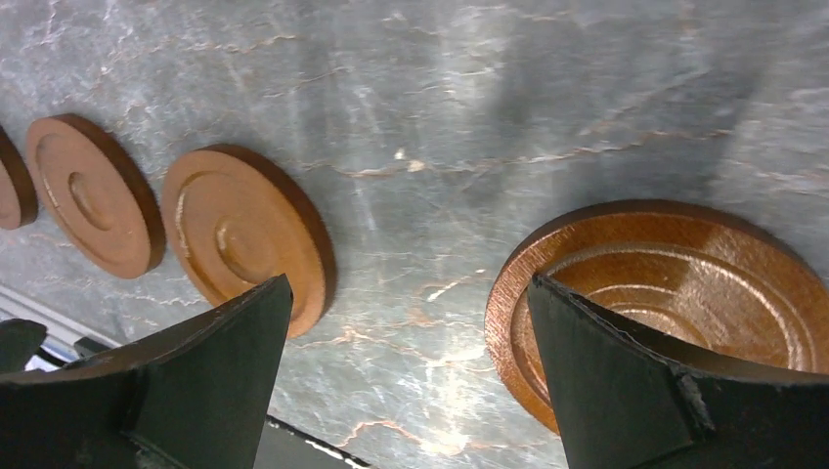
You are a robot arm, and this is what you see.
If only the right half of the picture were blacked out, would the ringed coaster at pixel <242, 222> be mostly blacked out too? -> No.
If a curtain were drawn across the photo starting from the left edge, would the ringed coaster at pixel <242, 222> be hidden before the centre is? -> Yes.
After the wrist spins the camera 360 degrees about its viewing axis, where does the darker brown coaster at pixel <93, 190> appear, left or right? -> Left.
